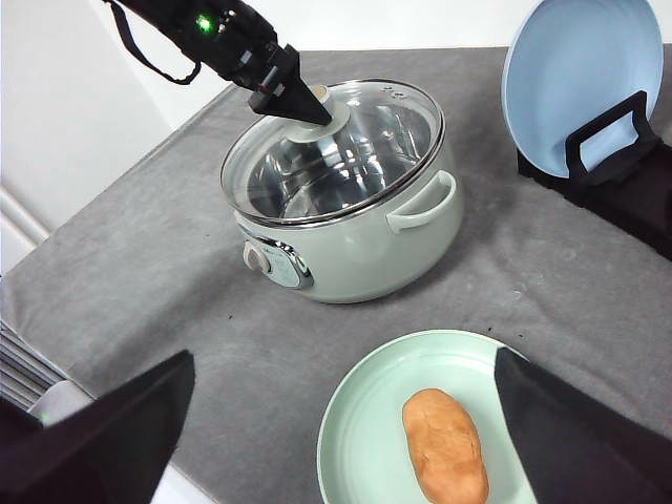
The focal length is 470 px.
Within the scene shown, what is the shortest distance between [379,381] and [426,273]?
14.0cm

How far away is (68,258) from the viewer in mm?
773

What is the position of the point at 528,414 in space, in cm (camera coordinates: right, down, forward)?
(4.1, 3.6, 10.6)

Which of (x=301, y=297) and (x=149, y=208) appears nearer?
(x=301, y=297)

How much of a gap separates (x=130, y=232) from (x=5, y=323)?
0.218 meters

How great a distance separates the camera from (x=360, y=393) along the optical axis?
1.417ft

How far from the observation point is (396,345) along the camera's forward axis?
0.444 m

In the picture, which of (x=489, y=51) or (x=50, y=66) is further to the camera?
(x=50, y=66)

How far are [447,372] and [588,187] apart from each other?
255mm

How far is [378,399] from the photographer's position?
0.429m

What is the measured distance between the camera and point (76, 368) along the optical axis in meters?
0.592

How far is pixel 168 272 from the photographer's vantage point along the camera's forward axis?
0.667m

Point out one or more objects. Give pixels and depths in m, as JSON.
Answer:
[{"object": "sage-green steamer", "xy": [357, 242], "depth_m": 0.435}, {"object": "orange-brown potato", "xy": [444, 446], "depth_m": 0.339}, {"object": "green plate", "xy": [361, 420], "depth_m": 0.420}, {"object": "black rack", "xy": [621, 179], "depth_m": 0.509}, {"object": "blue plate", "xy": [576, 64], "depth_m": 0.509}]

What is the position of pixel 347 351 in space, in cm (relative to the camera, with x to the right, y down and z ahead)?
(0.2, 10.3, 48.6)

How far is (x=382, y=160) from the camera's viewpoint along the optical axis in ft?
1.895

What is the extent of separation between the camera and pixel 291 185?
0.559 metres

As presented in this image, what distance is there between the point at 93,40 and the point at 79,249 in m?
0.917

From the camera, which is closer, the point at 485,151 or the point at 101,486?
the point at 101,486
